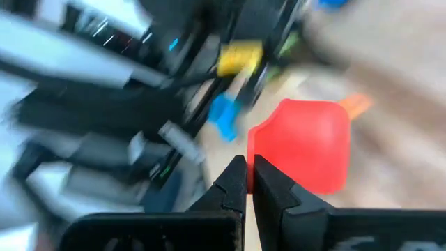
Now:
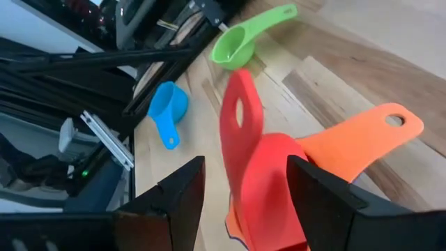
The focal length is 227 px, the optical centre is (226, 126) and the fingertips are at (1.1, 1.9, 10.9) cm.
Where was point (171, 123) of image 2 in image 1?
[227, 123]
